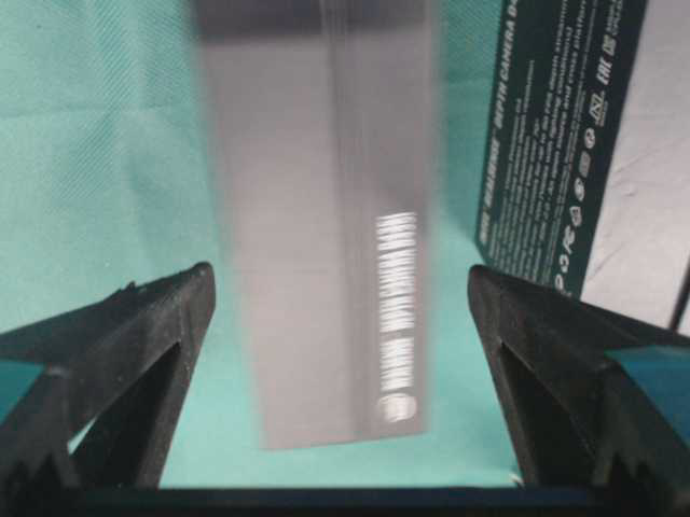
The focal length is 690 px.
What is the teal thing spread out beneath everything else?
A cloth
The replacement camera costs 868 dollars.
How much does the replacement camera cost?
The replacement camera costs 868 dollars.
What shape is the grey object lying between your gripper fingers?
A long rectangle
the depth at pixel [458, 379]? Give it in centimetres.
33.1cm
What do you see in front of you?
A blurry grey box lies on a teal cloth between two dark gripper fingers, with a black, text-covered package surface to its right.
